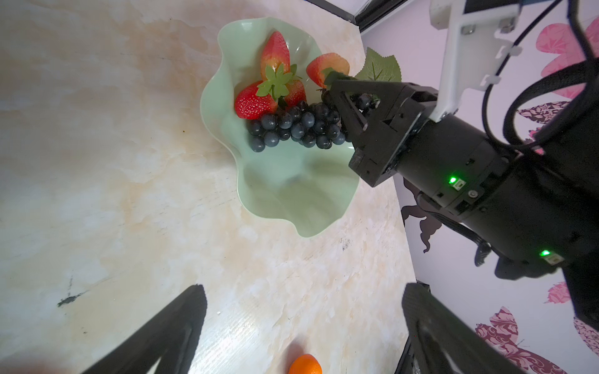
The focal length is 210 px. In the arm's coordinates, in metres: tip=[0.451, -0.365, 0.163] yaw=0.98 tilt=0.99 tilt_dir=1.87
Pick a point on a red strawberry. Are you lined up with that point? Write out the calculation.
Red strawberry: pixel (252, 105)
Going straight down, the gripper lands at: (192, 265)
Offset right in the image ≈ 0.032 m
Offset up in the image ≈ 0.154 m
Image right, in the arm's axes = (cos(yaw), sin(yaw)) = (cos(0.98), sin(0.98)) = (0.557, 0.830)
Image up, in the arm's axes = (-sin(yaw), cos(yaw)) = (-0.830, 0.557)
Move = offset right * image right + offset up * image up = 0.032 * (0.557, 0.830) + 0.154 * (-0.830, 0.557) = (-0.110, 0.112) m
New position = tip + move = (0.451, -0.365) + (-0.110, 0.112) = (0.341, -0.253) m
Length of the move = sqrt((-0.110)^2 + 0.112^2) = 0.157 m
Lined up (within 0.02 m)? 0.157 >= 0.02, so no
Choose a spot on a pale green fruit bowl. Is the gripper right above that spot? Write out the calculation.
Pale green fruit bowl: pixel (296, 182)
Going straight down, the gripper lands at: (192, 265)
Offset right in the image ≈ 0.122 m
Offset up in the image ≈ 0.093 m
Image right, in the arm's axes = (cos(yaw), sin(yaw)) = (cos(0.98), sin(0.98)) = (0.557, 0.830)
Image up, in the arm's axes = (-sin(yaw), cos(yaw)) = (-0.830, 0.557)
Move = offset right * image right + offset up * image up = 0.122 * (0.557, 0.830) + 0.093 * (-0.830, 0.557) = (-0.009, 0.153) m
New position = tip + move = (0.451, -0.365) + (-0.009, 0.153) = (0.442, -0.212) m
Length of the move = sqrt((-0.009)^2 + 0.153^2) = 0.153 m
Lined up (within 0.02 m)? 0.153 >= 0.02, so no
